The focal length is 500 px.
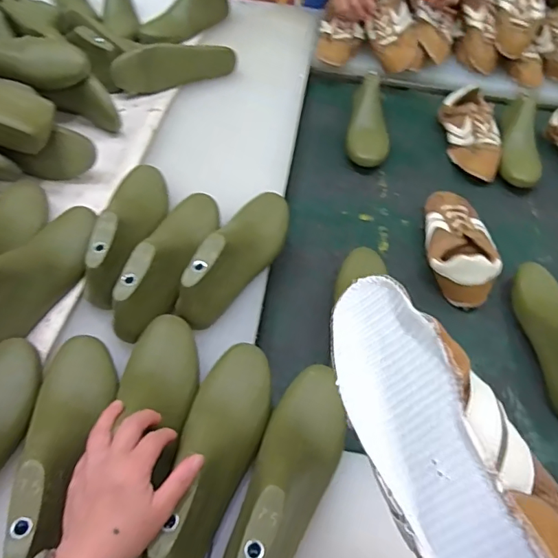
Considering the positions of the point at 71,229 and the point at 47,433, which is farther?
the point at 71,229

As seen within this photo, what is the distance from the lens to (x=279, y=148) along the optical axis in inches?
35.78

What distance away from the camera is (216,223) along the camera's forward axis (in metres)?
0.697

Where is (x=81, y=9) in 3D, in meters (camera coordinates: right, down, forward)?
(-0.424, -0.578, 1.067)

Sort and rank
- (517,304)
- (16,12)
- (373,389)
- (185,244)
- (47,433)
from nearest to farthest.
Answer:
(373,389)
(47,433)
(185,244)
(517,304)
(16,12)

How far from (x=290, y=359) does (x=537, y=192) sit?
583 mm

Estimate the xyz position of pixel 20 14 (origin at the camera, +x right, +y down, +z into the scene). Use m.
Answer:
(-0.473, -0.484, 0.908)

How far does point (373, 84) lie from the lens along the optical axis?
0.960 metres

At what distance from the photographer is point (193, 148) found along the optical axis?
85.5 centimetres

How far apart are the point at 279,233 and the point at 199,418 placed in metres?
0.300

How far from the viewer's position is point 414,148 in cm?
96.8

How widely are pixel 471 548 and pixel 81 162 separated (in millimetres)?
712

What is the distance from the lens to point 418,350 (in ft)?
1.107

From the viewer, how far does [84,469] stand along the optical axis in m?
0.421

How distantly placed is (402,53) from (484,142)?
27.4cm

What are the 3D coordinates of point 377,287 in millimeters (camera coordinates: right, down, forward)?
(74, 6, 371)

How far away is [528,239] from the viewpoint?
33.22 inches

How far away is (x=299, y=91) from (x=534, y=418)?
74.5cm

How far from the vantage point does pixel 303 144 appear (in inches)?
36.72

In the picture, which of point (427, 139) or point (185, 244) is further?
point (427, 139)

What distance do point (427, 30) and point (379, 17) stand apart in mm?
105

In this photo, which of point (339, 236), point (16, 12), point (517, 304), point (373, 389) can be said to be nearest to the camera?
point (373, 389)

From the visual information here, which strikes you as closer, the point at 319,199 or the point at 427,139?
the point at 319,199
